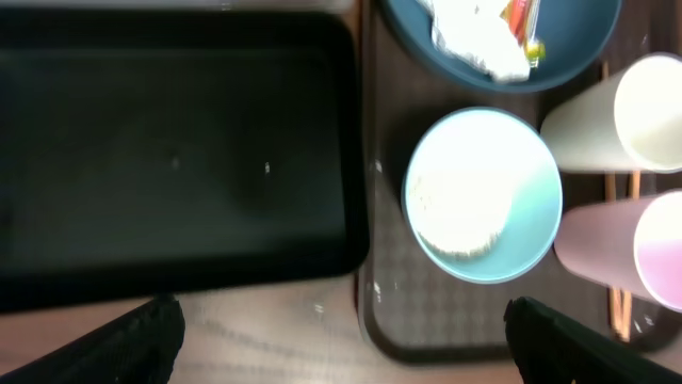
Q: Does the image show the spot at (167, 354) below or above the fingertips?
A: below
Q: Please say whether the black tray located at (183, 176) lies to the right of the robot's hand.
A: no
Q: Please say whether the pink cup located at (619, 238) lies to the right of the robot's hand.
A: yes
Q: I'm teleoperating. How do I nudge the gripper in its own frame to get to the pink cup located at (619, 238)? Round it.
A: right by 18 cm, then down by 6 cm, then forward by 12 cm
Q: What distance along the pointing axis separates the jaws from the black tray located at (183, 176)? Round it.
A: 16 cm
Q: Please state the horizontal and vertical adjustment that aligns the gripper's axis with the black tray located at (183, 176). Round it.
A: left by 12 cm, then down by 3 cm
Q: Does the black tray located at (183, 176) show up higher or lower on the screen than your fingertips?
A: higher
